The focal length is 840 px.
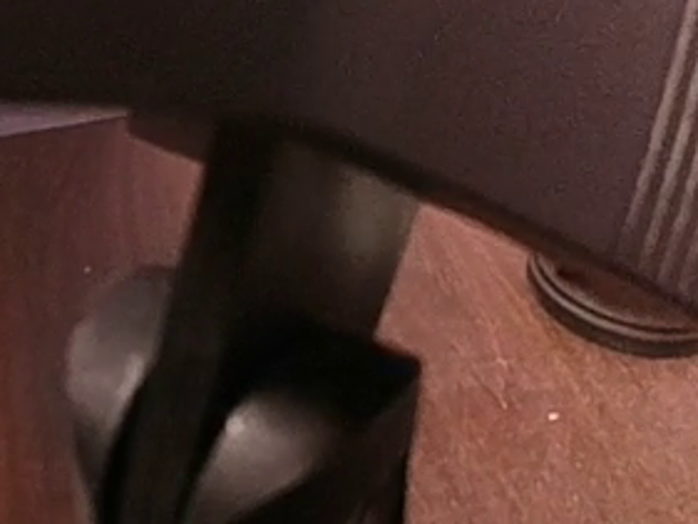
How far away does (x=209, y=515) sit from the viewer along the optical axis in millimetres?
44

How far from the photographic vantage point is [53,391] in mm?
348

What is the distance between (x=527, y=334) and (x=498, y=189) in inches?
13.80

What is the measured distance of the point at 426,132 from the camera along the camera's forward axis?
0.049 metres

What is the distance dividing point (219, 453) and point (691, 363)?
1.236ft

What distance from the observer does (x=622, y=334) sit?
1.244 feet

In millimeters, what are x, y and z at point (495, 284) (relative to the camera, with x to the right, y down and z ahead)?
(74, 11, 426)

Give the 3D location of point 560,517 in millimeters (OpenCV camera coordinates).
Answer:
(80, 93, 298)

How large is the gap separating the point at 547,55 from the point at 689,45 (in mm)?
14

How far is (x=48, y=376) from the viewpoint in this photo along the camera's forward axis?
14.08 inches

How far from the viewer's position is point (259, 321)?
0.155 ft

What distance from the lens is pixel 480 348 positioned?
38.1 centimetres

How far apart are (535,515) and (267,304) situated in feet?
0.915

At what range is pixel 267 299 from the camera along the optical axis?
0.047 metres

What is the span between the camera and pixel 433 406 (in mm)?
348

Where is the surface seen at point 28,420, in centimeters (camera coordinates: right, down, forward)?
(-13.5, 6.6, 33.2)

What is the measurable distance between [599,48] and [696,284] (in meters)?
0.022
